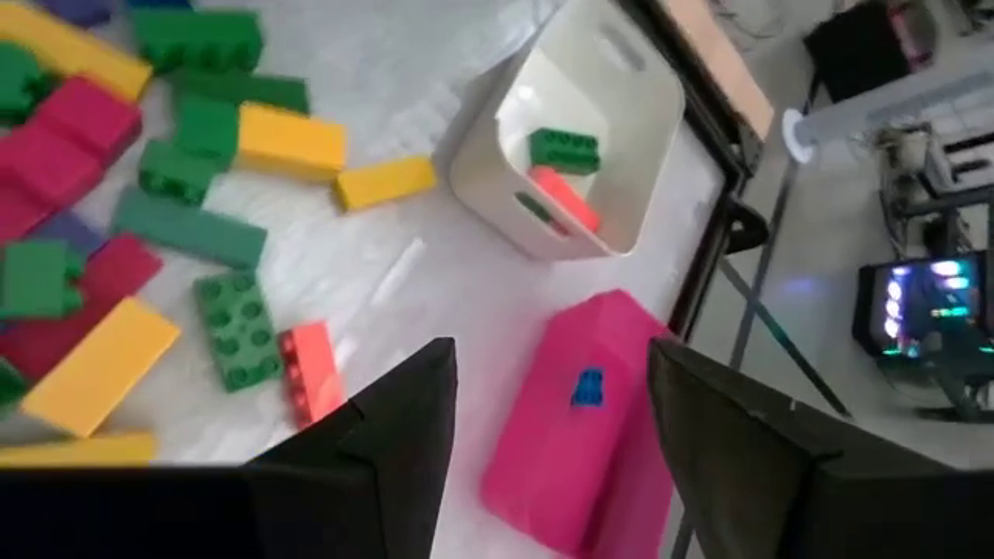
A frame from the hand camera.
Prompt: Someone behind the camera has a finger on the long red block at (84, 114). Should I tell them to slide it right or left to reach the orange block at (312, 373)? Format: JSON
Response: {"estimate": "right"}

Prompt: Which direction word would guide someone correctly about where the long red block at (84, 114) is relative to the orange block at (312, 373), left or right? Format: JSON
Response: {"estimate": "left"}

